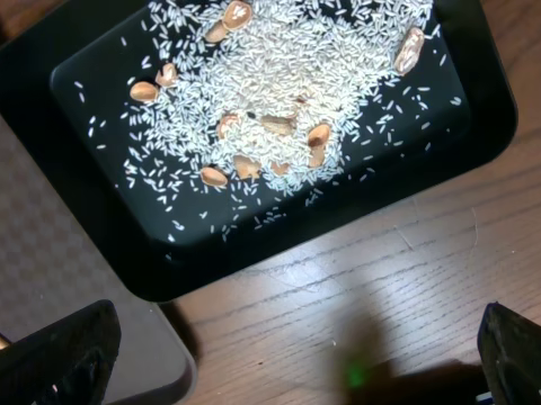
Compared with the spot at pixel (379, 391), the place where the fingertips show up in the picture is higher.
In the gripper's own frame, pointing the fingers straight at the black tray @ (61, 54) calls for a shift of 6.1 inches to the left and 2.4 inches up.
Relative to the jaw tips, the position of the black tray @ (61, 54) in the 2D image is higher.
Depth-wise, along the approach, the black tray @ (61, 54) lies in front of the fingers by 7.3 inches.
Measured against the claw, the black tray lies left.
